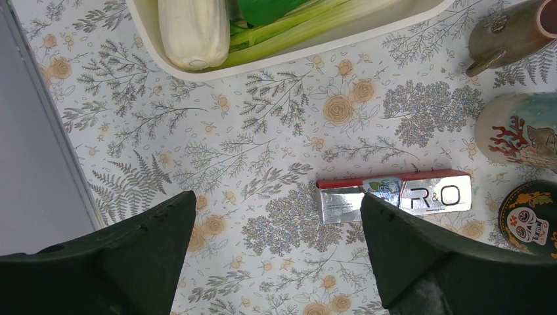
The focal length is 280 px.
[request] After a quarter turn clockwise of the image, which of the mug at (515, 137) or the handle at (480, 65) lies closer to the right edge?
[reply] the handle
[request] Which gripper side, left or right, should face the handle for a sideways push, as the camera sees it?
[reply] right
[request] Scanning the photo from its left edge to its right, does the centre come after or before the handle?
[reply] before
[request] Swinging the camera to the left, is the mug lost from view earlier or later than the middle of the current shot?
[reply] earlier
